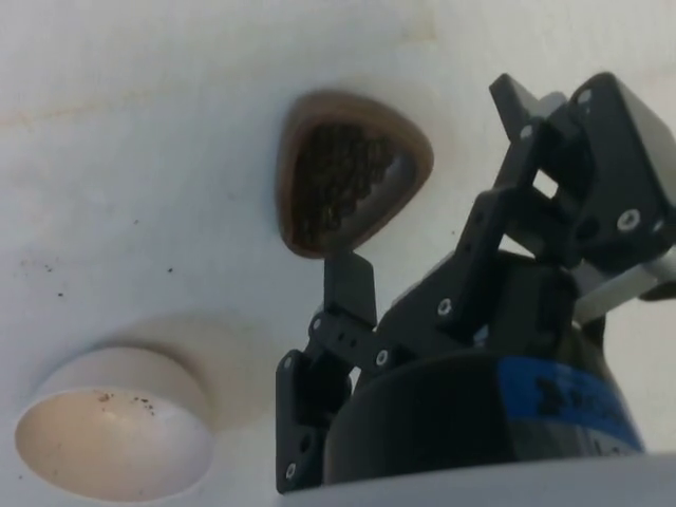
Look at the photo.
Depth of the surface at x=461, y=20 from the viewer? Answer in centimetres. Its depth is about 29.1 cm.
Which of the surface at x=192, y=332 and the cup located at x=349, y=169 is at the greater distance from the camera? It would be the surface at x=192, y=332.
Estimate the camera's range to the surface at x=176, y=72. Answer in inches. Somewhere near 11.8 in.
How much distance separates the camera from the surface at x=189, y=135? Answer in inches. 12.6 in from the camera.
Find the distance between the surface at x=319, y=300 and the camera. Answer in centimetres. 39.5 cm from the camera.
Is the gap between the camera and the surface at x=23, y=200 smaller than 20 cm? No
